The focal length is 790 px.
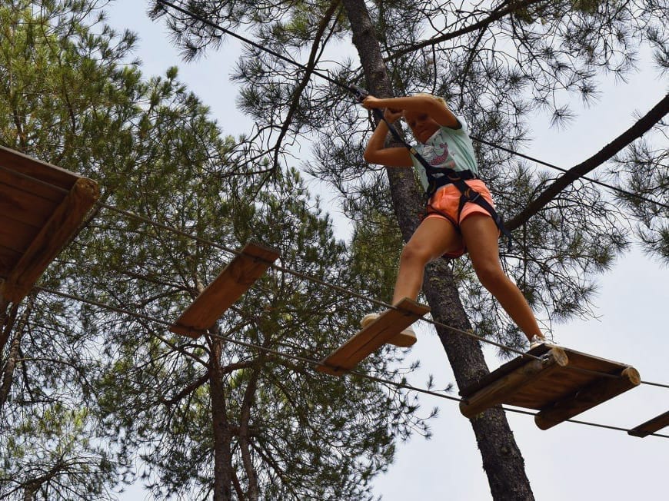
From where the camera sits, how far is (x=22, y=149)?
591cm

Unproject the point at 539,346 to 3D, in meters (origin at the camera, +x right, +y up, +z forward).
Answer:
(0.76, -0.36, 2.94)

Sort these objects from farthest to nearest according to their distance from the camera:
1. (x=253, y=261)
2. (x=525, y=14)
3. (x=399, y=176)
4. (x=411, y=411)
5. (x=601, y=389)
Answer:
1. (x=411, y=411)
2. (x=525, y=14)
3. (x=399, y=176)
4. (x=601, y=389)
5. (x=253, y=261)

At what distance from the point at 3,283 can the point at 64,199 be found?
47 cm

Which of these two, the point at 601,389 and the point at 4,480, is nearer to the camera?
the point at 601,389

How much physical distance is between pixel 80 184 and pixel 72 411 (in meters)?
5.14

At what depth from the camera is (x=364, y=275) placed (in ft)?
22.1

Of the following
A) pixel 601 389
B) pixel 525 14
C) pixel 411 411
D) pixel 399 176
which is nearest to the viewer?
pixel 601 389

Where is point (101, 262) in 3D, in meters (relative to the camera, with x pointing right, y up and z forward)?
(-1.86, -0.09, 6.29)

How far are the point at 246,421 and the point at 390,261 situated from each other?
5.91ft

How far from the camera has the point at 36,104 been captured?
20.5ft

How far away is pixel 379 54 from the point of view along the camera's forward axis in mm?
5125

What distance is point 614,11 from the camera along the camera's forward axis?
19.7ft

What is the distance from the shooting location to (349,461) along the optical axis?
6.98 m

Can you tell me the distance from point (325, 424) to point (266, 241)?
5.63ft

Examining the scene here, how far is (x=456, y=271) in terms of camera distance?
6.57m

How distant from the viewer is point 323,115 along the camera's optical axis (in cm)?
633

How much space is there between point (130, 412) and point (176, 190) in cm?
192

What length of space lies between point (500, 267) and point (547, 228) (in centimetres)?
323

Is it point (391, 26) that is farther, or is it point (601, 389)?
point (391, 26)

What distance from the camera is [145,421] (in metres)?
6.76

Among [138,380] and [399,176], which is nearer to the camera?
[399,176]

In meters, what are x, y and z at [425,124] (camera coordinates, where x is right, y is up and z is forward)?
(0.38, 0.53, 3.32)
